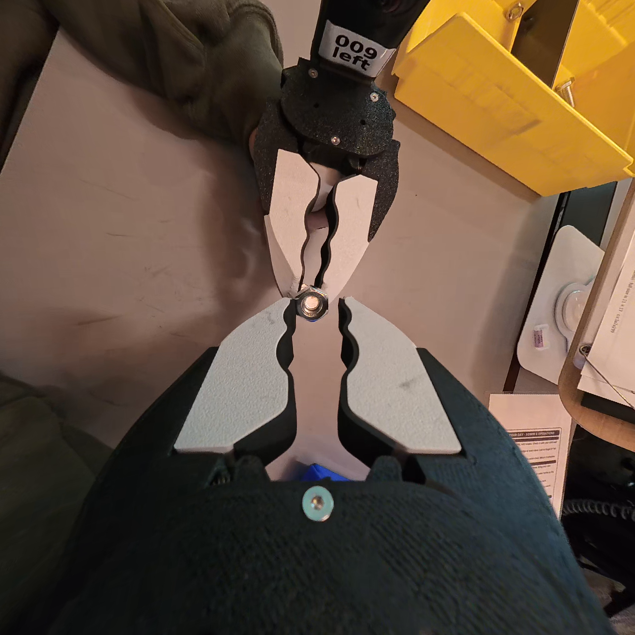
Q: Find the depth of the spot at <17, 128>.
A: ~22 centimeters
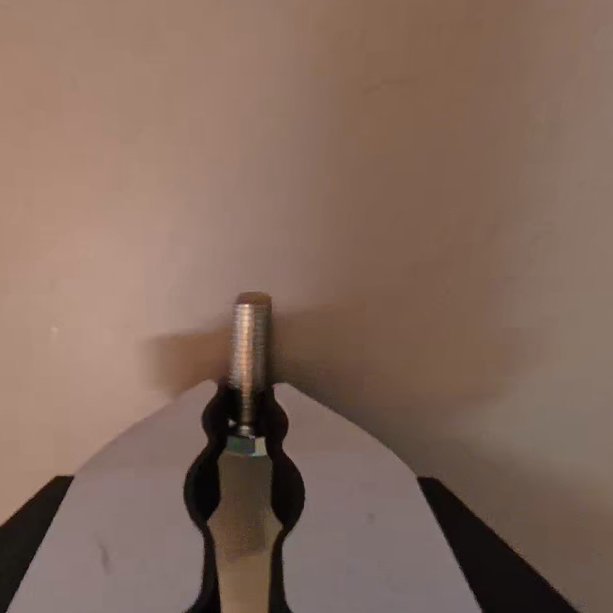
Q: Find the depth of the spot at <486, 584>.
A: ~7 centimeters
